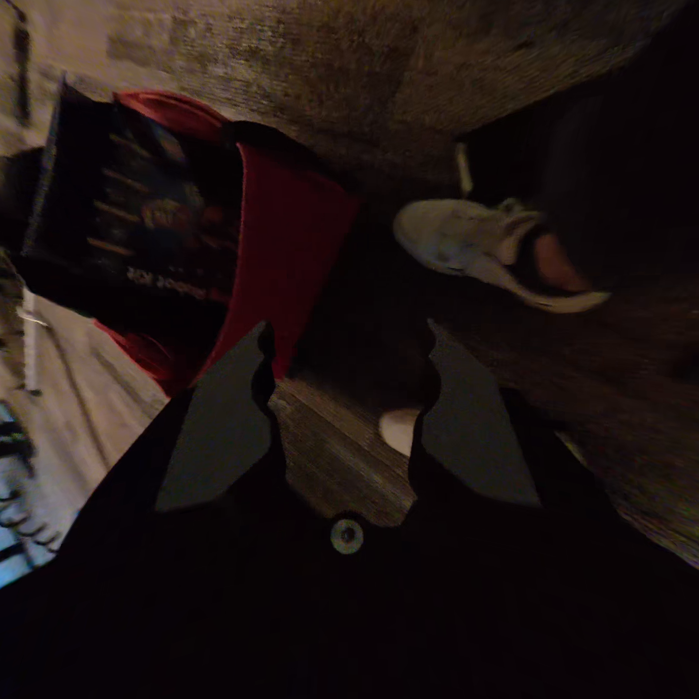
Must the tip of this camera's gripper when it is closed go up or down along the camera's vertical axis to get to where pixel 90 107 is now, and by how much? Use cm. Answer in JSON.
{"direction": "up", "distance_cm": 28.4}

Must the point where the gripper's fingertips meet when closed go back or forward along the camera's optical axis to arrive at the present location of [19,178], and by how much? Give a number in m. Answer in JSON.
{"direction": "forward", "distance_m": 0.247}

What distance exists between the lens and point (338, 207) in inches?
19.00

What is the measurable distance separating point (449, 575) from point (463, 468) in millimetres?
25

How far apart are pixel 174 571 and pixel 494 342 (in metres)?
0.49

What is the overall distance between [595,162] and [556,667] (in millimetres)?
262

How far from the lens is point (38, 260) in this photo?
377mm

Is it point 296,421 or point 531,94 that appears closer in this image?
point 531,94

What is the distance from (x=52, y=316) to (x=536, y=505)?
1.95 m

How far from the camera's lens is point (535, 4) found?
1.273 ft

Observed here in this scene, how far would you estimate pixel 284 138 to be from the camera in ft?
1.44

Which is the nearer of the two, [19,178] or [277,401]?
[19,178]

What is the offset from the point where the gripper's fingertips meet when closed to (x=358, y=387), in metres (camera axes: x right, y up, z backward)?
(0.018, -0.092, -0.449)

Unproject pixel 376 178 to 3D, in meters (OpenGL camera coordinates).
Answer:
(0.048, 0.306, -0.523)

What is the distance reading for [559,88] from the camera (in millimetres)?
386

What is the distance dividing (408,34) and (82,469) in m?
1.99

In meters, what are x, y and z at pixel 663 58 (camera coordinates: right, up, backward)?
(0.155, 0.144, -0.145)

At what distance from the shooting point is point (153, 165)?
1.356 ft

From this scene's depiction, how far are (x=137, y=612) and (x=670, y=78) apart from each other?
0.892 ft

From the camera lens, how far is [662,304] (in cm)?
36.6

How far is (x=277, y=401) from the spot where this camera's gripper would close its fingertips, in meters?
0.61

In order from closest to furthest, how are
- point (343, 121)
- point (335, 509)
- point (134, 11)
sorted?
point (343, 121) < point (335, 509) < point (134, 11)

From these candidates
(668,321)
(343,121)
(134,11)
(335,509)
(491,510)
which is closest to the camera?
(491,510)

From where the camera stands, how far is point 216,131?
378 millimetres

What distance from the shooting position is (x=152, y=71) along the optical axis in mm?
770

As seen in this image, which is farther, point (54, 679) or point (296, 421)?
point (296, 421)

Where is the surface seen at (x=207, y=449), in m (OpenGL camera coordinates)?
(-0.035, -0.024, -0.071)
